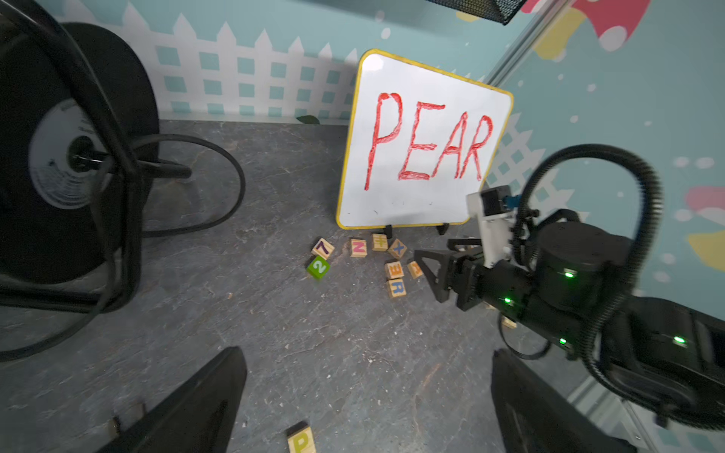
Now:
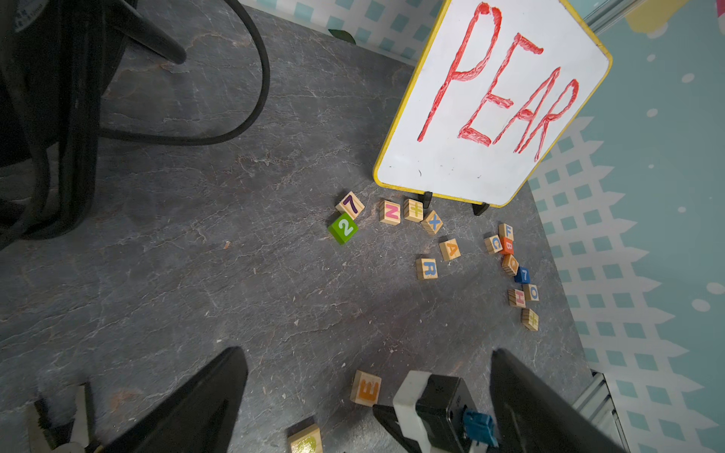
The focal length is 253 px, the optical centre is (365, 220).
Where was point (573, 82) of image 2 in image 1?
[484, 117]
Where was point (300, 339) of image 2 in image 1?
[291, 359]
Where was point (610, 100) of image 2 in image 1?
[541, 115]
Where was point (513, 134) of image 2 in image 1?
[447, 166]
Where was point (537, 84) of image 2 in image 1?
[452, 127]
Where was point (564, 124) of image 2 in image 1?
[492, 148]
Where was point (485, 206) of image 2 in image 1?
[446, 226]
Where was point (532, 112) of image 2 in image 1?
[458, 147]
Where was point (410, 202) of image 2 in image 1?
[374, 236]
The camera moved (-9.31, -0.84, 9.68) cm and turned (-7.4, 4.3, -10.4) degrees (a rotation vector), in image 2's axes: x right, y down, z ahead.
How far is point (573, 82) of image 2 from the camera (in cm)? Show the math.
Same point in image 1: (484, 117)
Lens distortion: small, but non-square pixels can throw off triangulation
Estimated depth ≈ 39.8 cm
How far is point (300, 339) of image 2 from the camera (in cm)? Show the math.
Same point in image 1: (291, 359)
Lens distortion: small, but non-square pixels can throw off triangulation
Estimated depth ≈ 28.8 cm
